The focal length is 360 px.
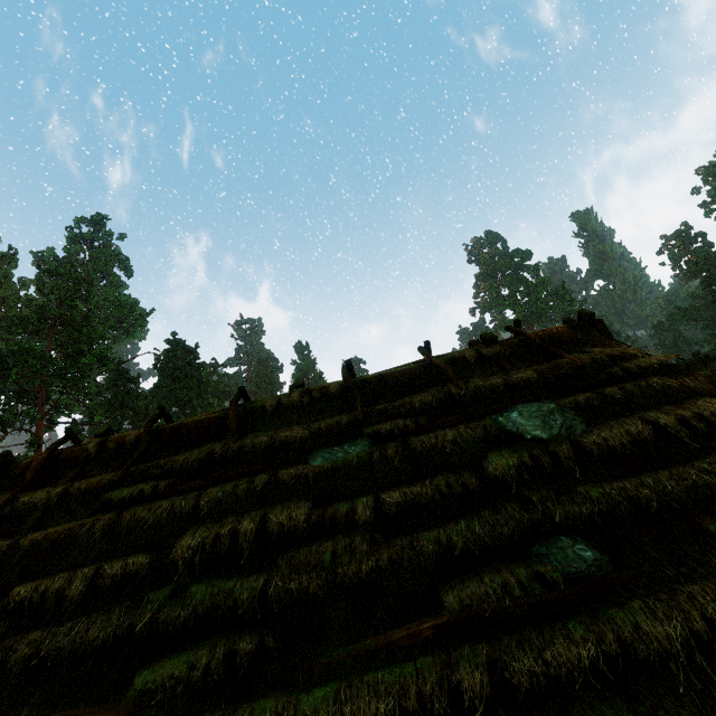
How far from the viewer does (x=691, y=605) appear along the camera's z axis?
2551 mm

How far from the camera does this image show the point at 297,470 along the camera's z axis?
16.1 ft

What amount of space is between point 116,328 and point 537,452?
2563 inches

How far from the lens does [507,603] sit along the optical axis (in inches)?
108

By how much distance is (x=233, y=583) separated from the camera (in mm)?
3539

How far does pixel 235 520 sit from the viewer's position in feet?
14.1

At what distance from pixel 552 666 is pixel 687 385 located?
14.5 ft

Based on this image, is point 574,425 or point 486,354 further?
point 486,354

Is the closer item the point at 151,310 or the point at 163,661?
the point at 163,661

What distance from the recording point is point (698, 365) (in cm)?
1938

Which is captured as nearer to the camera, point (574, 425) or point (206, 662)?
point (206, 662)

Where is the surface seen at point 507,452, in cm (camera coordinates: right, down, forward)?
(182, 115, 437)

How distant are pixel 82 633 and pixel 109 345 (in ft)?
149

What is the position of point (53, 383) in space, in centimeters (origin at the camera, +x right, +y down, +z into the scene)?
(-3018, 249, 3544)

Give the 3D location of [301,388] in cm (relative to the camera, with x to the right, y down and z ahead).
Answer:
(-112, 61, 707)

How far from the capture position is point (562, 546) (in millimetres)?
3195

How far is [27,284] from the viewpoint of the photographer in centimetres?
5106

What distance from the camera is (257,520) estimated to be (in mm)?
4223

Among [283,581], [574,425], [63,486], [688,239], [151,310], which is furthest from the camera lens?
[688,239]

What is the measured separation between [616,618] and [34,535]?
6722mm

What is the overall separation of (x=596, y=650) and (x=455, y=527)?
4.40ft

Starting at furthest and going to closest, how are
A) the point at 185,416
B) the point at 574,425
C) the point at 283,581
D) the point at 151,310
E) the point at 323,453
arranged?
the point at 151,310
the point at 185,416
the point at 323,453
the point at 574,425
the point at 283,581

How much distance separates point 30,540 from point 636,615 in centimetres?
680
